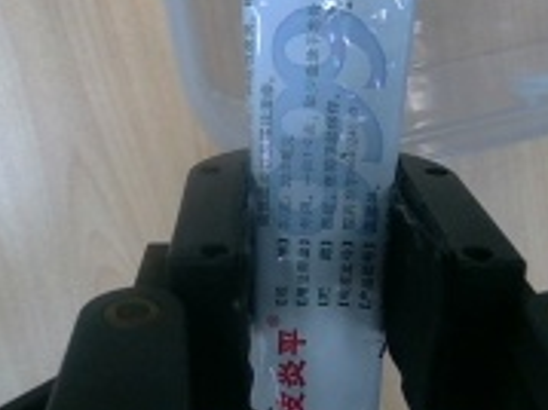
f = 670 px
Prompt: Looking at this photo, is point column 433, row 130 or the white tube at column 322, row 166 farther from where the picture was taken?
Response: point column 433, row 130

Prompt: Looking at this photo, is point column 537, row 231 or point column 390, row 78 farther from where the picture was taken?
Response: point column 537, row 231

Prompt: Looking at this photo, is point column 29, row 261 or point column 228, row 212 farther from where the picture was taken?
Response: point column 29, row 261

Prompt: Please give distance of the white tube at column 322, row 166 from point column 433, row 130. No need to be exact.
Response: around 20 cm

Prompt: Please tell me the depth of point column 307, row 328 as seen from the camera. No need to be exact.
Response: around 9 cm

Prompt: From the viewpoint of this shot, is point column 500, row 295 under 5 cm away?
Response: no

